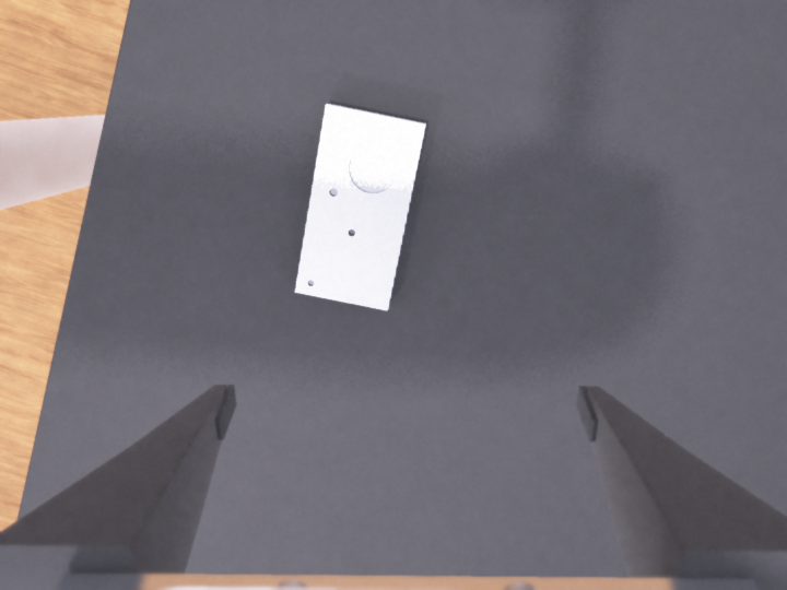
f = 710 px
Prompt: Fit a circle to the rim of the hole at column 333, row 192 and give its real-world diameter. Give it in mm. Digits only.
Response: 5

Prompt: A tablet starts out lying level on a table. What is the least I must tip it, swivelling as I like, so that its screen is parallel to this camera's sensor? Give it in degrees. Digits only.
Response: 16

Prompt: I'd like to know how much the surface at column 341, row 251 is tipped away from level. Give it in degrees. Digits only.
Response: 0

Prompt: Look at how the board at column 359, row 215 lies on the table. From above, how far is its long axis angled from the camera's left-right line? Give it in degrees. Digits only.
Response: 79

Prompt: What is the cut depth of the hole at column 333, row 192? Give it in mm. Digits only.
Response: 6

